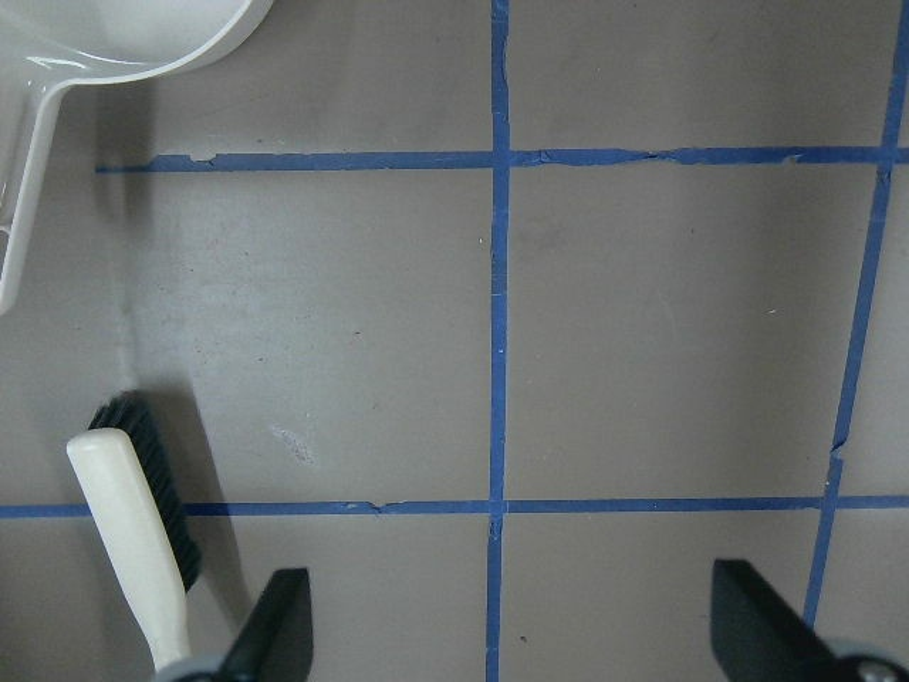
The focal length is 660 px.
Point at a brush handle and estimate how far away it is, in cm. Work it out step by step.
Location: (102, 455)
Endpoints: (108, 556), (165, 534)
Size in the image = √((165 − 108)² + (556 − 534)²) = 61 px
Actual size ≈ 3.8 cm
Distance = focal length × actual size ÷ size in the image = 660 × 3.8 ÷ 61 = 41.1 cm
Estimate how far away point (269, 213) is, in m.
0.414
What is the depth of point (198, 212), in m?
0.414
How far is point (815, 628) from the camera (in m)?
0.506
